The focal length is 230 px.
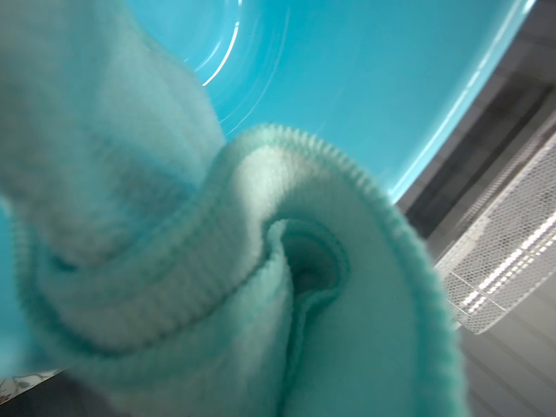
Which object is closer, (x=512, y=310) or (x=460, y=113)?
(x=460, y=113)

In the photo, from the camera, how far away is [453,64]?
10.5 centimetres

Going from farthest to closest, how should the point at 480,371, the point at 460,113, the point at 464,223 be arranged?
the point at 480,371
the point at 464,223
the point at 460,113

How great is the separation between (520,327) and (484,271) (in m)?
0.126

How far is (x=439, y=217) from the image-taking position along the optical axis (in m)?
0.518

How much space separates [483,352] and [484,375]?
4.5 cm

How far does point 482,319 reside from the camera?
1.556 feet

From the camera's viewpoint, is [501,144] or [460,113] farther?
[501,144]

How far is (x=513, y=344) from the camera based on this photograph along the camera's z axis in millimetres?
458

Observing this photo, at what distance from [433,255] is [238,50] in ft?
1.481

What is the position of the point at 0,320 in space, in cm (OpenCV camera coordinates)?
(-8.3, 3.1, 6.8)

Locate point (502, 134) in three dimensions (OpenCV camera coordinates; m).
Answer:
(0.436, -0.134, 0.462)

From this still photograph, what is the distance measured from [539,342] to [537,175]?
289 mm

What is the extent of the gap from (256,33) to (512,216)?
48.8 cm

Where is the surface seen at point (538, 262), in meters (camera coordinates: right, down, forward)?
(0.463, 0.090, 0.428)

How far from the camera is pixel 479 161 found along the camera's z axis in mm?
481

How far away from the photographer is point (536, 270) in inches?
16.94

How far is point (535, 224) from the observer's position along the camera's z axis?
16.07 inches

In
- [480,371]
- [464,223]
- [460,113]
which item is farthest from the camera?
[480,371]

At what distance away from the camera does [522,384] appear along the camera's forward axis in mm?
455

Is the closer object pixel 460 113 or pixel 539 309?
pixel 460 113

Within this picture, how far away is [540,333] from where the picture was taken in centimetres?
43.6
